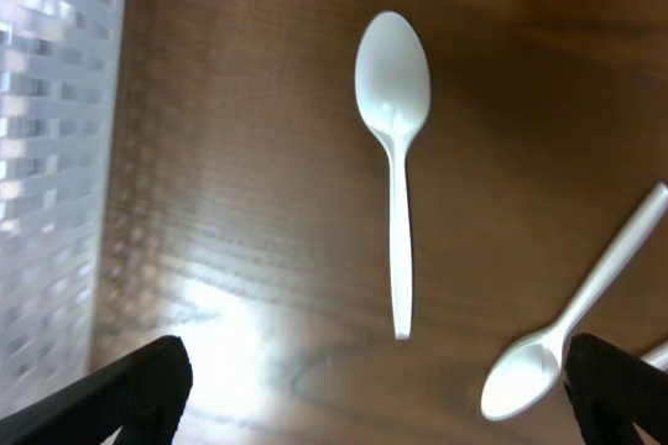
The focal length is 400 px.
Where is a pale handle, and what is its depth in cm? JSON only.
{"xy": [647, 215], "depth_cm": 23.1}
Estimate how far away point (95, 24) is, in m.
0.171
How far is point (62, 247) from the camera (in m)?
0.172
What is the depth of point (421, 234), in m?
0.220
